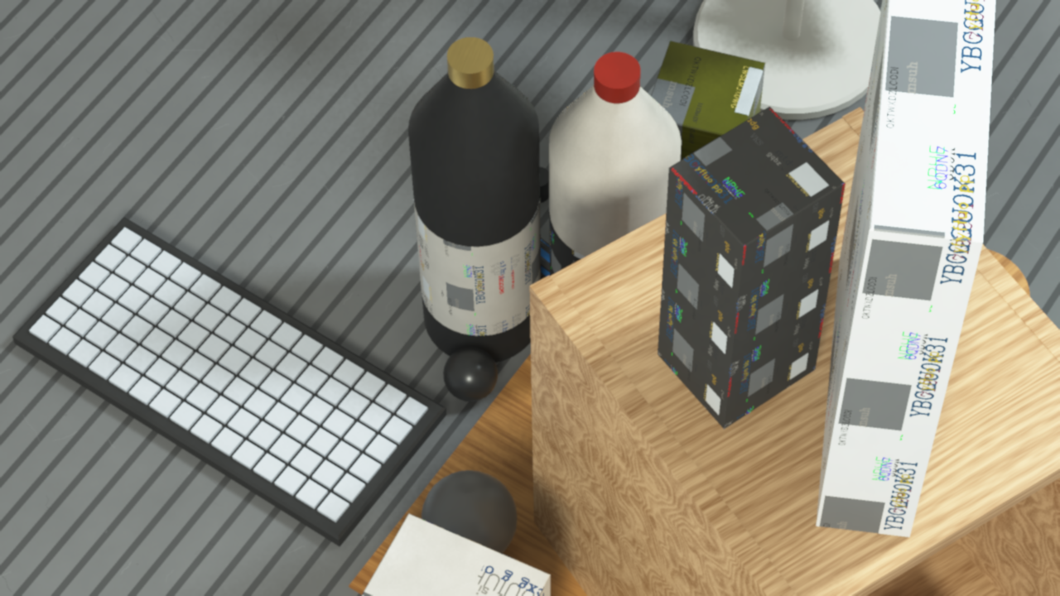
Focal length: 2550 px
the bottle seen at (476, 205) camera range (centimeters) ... 171
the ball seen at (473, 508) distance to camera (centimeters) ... 174
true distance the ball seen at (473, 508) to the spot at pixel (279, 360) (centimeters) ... 22
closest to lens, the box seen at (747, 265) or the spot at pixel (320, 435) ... box seen at (747, 265)
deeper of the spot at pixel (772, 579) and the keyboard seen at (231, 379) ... keyboard seen at (231, 379)
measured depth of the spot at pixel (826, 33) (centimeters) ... 203
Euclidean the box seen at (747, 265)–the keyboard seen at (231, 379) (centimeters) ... 61
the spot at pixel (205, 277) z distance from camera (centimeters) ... 191
